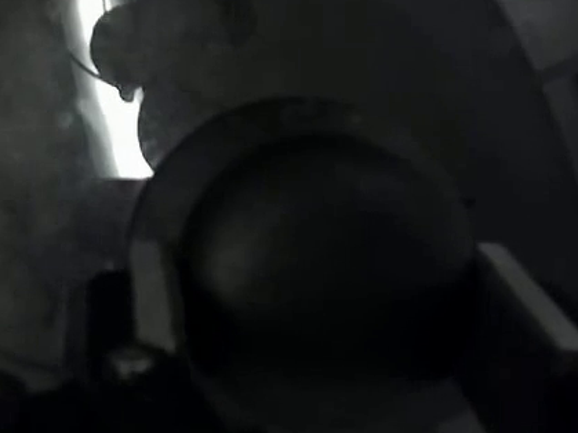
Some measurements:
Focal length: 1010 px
is point <538, 320> more distant from the lens than point <108, 360>
Return a boolean.
true
What's the depth of point <276, 257> in this frame? (Unit: cm)
15.5
Based on this photo, what's the distance between the round black knob near <326, 242> and point <312, 389>? (Unit: cm)
2.3
